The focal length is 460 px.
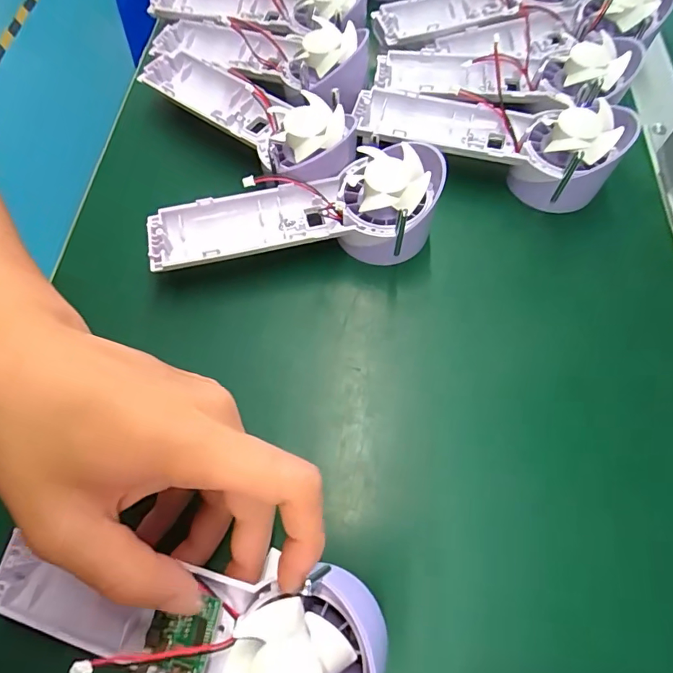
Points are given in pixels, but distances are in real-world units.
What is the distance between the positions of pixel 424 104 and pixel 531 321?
20.8cm

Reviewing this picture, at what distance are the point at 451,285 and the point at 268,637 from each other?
0.307 m

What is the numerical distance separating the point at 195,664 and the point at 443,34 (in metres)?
0.427

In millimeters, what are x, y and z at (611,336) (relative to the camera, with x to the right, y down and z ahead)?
(238, 0, 400)

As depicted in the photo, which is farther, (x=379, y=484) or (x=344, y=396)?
(x=379, y=484)

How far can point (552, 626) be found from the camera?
0.471m

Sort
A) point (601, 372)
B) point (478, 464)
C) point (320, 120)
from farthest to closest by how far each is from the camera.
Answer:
point (478, 464)
point (601, 372)
point (320, 120)

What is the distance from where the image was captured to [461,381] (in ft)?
1.574

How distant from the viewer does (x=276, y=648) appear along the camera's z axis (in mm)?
164

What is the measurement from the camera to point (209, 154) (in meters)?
0.375

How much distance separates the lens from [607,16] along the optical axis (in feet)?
1.100

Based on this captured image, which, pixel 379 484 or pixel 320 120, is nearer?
pixel 320 120

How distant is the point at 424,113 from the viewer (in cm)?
32.3

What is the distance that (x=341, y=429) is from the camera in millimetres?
252

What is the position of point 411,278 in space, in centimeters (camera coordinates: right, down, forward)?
(6.6, -5.1, 40.3)

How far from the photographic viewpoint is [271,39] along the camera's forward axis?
1.146 feet

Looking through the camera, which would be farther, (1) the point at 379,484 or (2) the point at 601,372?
(1) the point at 379,484

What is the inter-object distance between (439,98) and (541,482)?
391mm

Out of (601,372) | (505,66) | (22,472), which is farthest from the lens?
(601,372)

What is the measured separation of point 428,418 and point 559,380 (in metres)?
0.140

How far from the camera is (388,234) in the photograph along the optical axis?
27.0 centimetres

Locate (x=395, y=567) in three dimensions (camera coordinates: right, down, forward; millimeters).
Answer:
(68, 267, 532)

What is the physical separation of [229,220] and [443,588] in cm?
45.9
